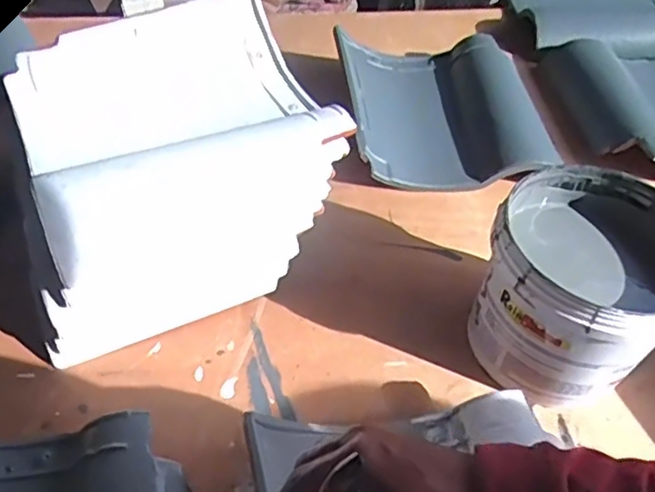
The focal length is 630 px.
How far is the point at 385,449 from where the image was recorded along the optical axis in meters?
0.40

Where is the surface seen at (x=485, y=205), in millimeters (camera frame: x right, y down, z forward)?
(219, -56, 891)

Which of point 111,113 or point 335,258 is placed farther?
point 335,258

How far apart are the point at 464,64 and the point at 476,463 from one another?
2.603 ft

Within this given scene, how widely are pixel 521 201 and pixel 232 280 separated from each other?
0.33 m

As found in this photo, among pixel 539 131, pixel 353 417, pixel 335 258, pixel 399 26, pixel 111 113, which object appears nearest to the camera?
pixel 353 417

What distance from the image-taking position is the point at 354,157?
880mm

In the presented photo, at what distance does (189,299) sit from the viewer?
718 millimetres

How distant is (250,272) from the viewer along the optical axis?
72.6 cm

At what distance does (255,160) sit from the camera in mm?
675

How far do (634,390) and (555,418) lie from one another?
0.10 metres

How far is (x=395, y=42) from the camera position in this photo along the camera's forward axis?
122.9 cm

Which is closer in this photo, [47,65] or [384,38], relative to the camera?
[47,65]

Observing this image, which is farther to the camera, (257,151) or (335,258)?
(335,258)

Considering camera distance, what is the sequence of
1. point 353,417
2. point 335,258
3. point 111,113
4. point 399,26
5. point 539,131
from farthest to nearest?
point 399,26, point 539,131, point 335,258, point 111,113, point 353,417

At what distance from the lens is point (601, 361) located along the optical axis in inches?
23.85

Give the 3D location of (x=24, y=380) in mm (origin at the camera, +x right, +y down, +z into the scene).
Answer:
(-315, 140, 642)

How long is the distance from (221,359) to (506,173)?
47.4cm

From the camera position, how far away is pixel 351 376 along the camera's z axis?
692 mm

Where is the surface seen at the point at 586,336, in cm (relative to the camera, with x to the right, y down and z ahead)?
(22.8, 8.0, 57.2)

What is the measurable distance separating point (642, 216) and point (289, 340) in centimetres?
39.4

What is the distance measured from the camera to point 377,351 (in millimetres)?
716

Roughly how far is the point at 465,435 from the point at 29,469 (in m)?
0.41
